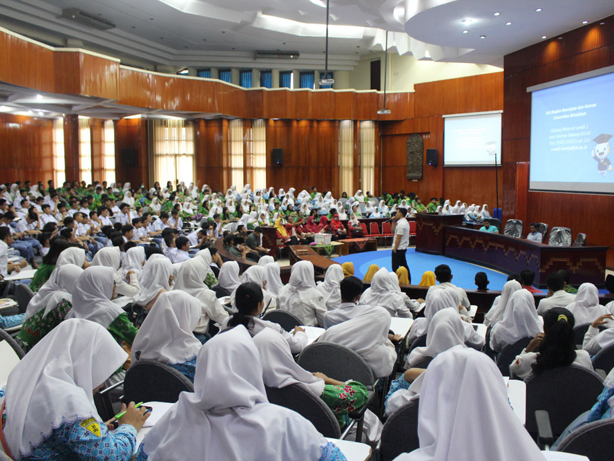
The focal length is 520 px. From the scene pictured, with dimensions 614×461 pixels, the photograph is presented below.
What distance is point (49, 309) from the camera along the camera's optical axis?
3725 millimetres

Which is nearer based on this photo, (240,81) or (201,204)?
(201,204)

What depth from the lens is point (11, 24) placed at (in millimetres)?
16225

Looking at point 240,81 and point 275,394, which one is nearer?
point 275,394

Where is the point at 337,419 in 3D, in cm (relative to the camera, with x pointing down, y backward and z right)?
(90, -248, 15)

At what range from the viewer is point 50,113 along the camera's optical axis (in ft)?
60.8

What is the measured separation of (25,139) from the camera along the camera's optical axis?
63.0ft

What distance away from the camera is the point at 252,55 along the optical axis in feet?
73.4

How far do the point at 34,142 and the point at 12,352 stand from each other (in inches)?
746

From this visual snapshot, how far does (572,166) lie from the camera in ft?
33.9

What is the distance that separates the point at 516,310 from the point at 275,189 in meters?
17.1

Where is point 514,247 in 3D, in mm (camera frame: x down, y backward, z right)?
(295, -9167, 3698)

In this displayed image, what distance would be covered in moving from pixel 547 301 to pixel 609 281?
1.42 meters

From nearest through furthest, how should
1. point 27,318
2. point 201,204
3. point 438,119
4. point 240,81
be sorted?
point 27,318 < point 201,204 < point 438,119 < point 240,81

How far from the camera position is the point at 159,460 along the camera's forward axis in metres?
1.72

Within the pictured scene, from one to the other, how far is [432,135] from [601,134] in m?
9.77

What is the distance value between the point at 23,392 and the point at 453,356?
148cm

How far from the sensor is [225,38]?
2017 cm

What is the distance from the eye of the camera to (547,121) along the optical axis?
36.4 feet

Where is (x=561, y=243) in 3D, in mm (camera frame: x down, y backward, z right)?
(245, -9591, 4771)

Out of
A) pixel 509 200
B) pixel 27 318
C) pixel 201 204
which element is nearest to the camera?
pixel 27 318

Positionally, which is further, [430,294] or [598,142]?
[598,142]

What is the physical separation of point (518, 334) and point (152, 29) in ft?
60.5
